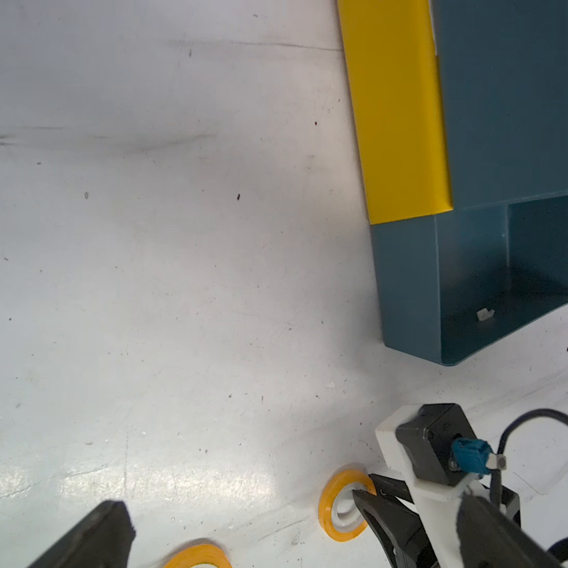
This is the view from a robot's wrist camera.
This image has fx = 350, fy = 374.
* **fingers to the yellow strip seen at (392, 63) forward along the gripper's pointing direction:** 0.20 meters.
* **hand lateral shift for the yellow strip seen at (392, 63):** Right 0.07 meters.
* **Tool tip up/down in camera frame to the yellow strip seen at (392, 63):** Up.
